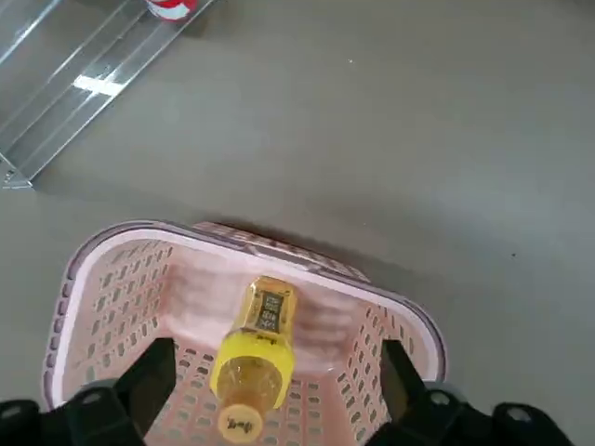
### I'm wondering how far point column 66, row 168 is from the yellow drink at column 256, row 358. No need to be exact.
roughly 13 inches

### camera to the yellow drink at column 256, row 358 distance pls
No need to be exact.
roughly 11 inches

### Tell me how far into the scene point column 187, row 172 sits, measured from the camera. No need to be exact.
roughly 17 inches

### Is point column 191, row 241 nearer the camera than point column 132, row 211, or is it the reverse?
point column 191, row 241

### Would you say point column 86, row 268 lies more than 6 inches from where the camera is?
yes

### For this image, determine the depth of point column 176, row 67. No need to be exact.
roughly 16 inches

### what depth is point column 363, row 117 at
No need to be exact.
roughly 16 inches

